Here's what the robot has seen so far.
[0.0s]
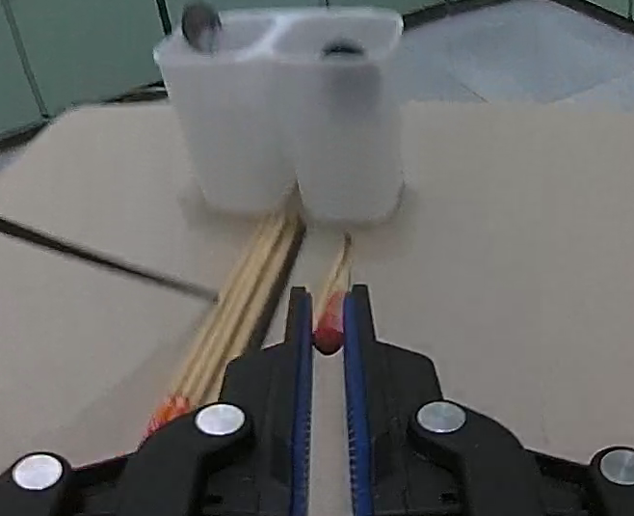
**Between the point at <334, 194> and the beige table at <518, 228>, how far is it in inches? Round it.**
5 inches

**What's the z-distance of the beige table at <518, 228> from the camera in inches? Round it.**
14 inches

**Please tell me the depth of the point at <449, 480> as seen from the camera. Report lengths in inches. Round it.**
3 inches

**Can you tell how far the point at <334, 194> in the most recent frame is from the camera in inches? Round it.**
15 inches

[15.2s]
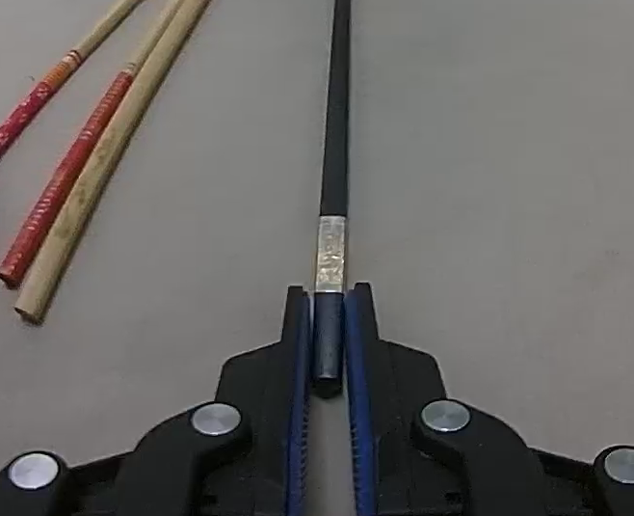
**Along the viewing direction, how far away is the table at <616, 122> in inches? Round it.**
6 inches

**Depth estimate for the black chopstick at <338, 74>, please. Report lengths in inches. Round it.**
7 inches

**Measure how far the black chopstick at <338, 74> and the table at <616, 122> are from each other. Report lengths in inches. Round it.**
3 inches

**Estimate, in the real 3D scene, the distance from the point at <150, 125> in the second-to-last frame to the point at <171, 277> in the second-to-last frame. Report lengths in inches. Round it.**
8 inches

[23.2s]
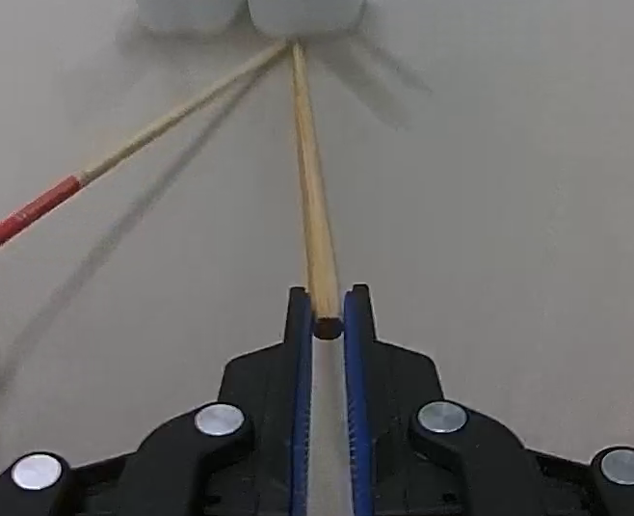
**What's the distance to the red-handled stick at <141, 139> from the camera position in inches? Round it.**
11 inches

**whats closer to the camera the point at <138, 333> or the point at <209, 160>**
the point at <138, 333>

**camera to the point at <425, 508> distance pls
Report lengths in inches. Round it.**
3 inches

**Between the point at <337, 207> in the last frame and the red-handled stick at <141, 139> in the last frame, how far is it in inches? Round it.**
4 inches

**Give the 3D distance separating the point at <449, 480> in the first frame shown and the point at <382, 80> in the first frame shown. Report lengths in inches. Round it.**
11 inches

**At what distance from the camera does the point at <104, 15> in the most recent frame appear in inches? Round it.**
15 inches

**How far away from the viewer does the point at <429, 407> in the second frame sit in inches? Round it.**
3 inches

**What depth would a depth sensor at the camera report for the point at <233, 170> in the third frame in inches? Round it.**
10 inches

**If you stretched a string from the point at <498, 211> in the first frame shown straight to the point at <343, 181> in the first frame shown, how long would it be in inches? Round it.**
4 inches

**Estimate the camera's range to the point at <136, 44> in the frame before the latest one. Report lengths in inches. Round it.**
8 inches

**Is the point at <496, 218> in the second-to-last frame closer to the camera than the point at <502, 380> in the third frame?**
yep

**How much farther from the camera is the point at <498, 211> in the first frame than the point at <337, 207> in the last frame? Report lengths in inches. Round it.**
6 inches

